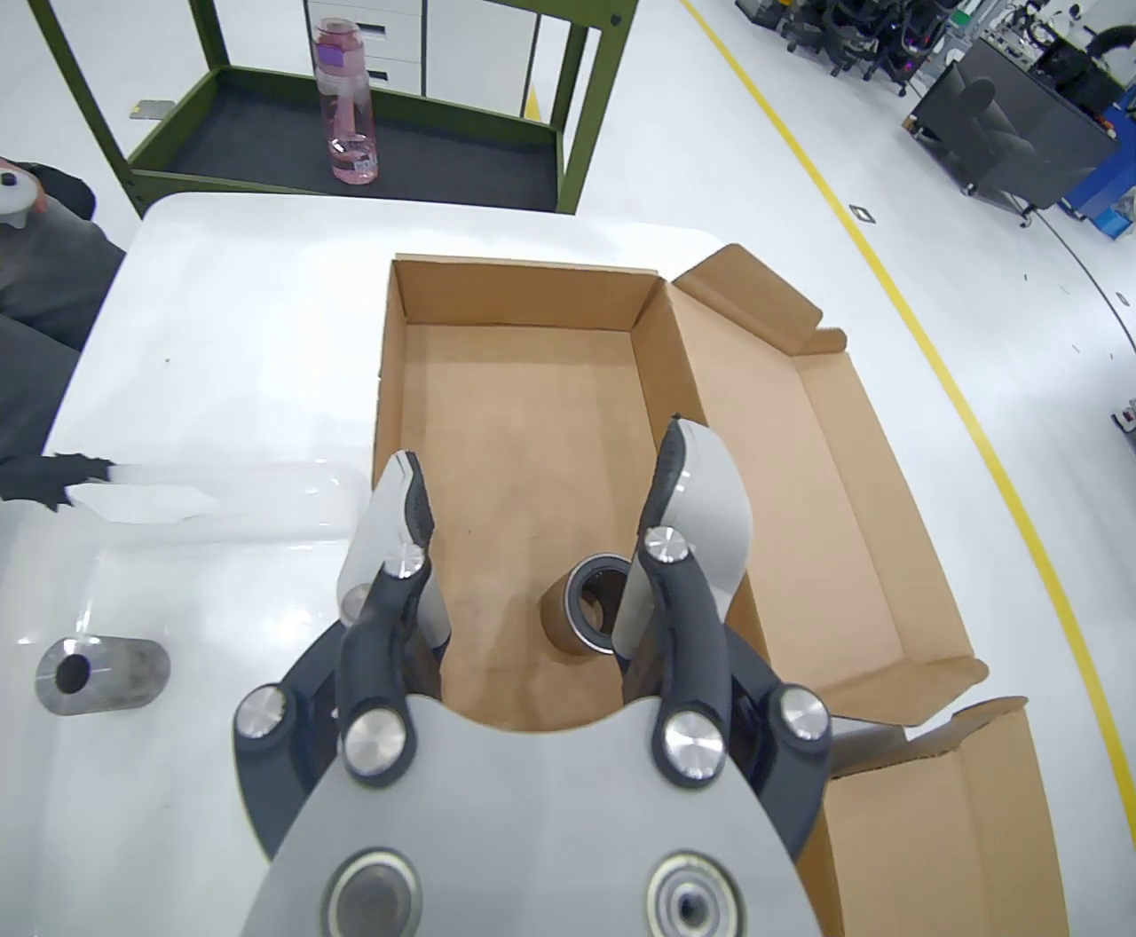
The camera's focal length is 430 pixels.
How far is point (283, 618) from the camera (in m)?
0.260
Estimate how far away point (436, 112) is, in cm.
79.2
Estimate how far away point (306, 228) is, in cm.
39.6
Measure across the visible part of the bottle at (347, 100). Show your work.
Physical span ≈ 7.6 cm
Opposite edges: (320, 105), (370, 97)
Span in the image = √((370 - 320)² + (105 - 97)²) = 51 px
